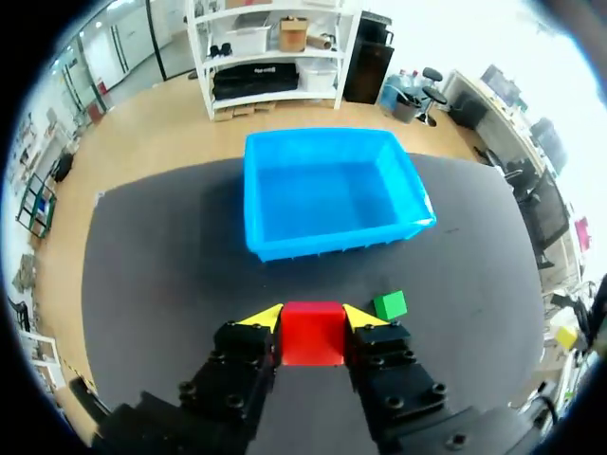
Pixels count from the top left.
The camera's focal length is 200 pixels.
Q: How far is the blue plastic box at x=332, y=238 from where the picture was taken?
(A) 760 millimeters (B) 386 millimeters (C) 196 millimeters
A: C
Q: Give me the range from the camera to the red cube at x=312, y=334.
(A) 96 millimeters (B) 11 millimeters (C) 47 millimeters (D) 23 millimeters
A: A
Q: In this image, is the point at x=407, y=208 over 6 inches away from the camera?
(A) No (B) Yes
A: B
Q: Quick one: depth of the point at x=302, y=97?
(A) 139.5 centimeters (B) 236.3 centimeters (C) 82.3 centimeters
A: A
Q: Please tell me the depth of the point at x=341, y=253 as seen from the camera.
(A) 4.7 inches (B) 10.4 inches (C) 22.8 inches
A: B
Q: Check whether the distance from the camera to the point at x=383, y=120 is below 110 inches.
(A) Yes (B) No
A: A
